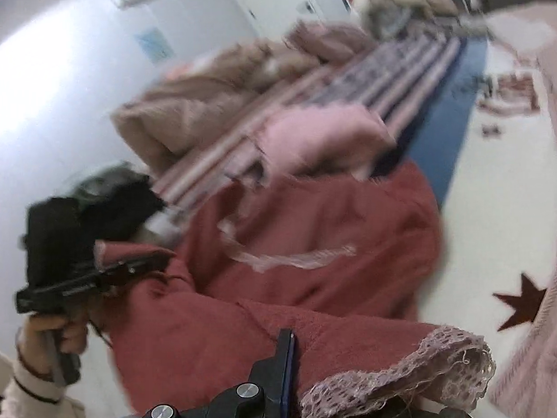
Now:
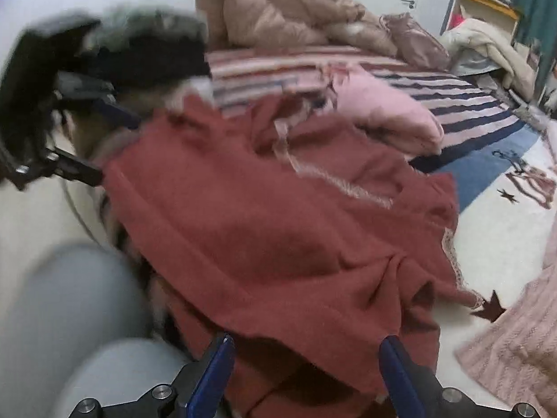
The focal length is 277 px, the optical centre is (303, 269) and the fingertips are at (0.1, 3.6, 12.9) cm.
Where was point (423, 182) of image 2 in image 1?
[384, 194]
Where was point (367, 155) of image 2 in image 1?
[317, 201]
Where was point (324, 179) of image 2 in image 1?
[281, 265]
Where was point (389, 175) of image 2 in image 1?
[348, 209]
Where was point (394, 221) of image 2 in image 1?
[364, 270]
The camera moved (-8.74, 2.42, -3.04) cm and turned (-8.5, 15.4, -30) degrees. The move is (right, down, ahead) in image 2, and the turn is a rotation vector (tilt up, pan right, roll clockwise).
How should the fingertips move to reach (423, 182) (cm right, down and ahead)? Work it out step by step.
Match in image 1: (384, 194)
Lens distortion: too large to triangulate
Depth by eye ~ 26.3 cm
Right of the camera ~ 12.8 cm
Down from the camera ~ -9.2 cm
Offset = (right, down, depth) - fingertips = (12.8, -9.2, 26.3) - (0.1, 3.6, 12.9) = (12.7, -12.8, 13.4) cm
Between the fingers? no
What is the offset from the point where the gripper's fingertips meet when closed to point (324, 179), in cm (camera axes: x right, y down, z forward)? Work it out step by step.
Match in image 1: (281, 265)
Lens distortion: small
Without the rotation = (281, 265) rotated by (8.5, -15.4, 30) degrees = (222, 192)
Shift in x = 222 - 324 = -102 px
Pixels from centre = 222 - 303 = -81 px
Depth = (focal length * move right - pixels from centre * move ahead) / shift = (277 * (-8.74) - (-81) * (-3.04)) / (-102) = (-2420.98 - 246.24) / (-102) = -2667.22 / (-102) = 26.1 cm
Right of the camera ~ 2.1 cm
Down from the camera ~ -8.8 cm
Offset = (right, down, depth) - fingertips = (2.1, -8.8, 26.1) - (0.1, 3.6, 12.9) = (2.0, -12.4, 13.2) cm
Between the fingers? no
